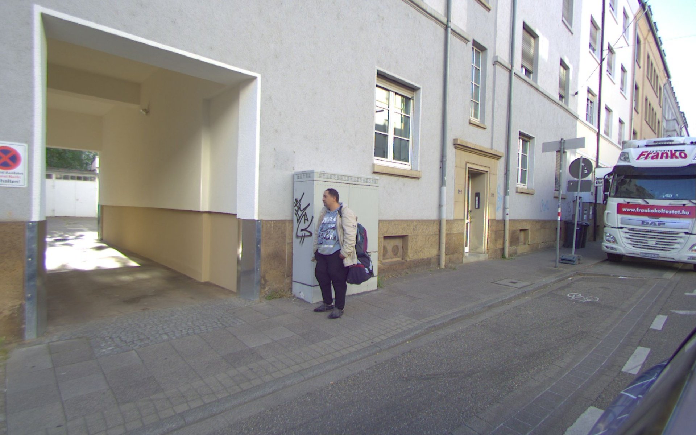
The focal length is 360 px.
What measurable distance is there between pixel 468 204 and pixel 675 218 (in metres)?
5.41

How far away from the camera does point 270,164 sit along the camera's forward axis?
5.23 metres

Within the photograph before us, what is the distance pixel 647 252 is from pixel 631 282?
3288 mm

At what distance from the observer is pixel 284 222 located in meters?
5.38

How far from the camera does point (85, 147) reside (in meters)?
12.1

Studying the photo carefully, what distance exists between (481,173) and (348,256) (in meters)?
6.99

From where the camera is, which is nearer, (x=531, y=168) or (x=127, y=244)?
(x=127, y=244)

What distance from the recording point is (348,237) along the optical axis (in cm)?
441

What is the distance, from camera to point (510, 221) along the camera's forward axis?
10.8 meters

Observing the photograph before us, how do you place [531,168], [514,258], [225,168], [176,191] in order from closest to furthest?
[225,168] < [176,191] < [514,258] < [531,168]

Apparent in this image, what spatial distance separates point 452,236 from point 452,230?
13 centimetres

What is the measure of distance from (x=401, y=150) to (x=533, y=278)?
3.85 m

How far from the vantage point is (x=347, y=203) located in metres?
4.55

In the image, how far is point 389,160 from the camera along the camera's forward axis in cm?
737

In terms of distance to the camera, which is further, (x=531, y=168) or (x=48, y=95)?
(x=531, y=168)

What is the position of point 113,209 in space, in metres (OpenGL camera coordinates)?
(-7.33, 0.12, -11.49)

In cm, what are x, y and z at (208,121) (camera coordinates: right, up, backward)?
(-234, 153, -625)

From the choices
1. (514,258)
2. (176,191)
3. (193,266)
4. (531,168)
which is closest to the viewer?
(193,266)

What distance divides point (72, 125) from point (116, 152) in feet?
8.34

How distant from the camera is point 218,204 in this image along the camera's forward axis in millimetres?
5977

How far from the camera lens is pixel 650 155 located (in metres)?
10.3

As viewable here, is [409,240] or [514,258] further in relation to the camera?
[514,258]

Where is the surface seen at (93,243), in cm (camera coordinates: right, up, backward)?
(-792, -91, -1141)
